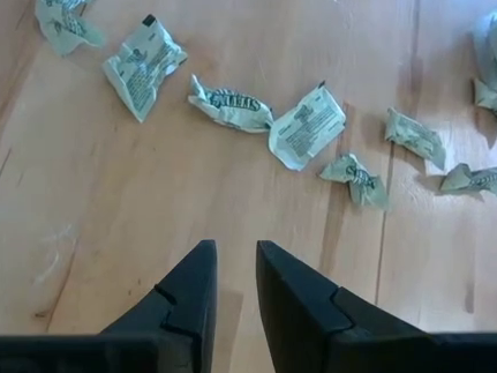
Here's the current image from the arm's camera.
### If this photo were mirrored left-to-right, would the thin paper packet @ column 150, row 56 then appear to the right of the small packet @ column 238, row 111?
yes

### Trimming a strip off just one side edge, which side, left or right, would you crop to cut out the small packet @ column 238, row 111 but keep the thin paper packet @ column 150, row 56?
right

